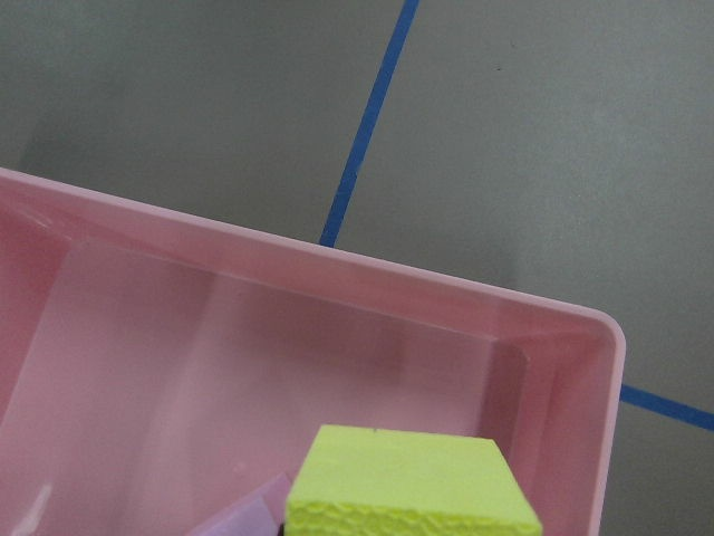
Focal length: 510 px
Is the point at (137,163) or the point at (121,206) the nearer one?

The point at (121,206).

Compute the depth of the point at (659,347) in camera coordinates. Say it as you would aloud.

Thirty-one centimetres.

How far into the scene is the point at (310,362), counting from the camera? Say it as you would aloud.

Thirty-one centimetres.

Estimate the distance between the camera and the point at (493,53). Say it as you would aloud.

Thirty-six centimetres.

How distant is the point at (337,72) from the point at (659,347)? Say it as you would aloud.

Twenty-seven centimetres.

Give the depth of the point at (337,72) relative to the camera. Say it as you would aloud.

Thirty-six centimetres.

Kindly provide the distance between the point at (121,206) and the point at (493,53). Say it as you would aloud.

Twenty-seven centimetres.

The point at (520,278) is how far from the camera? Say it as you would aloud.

Thirty-two centimetres.

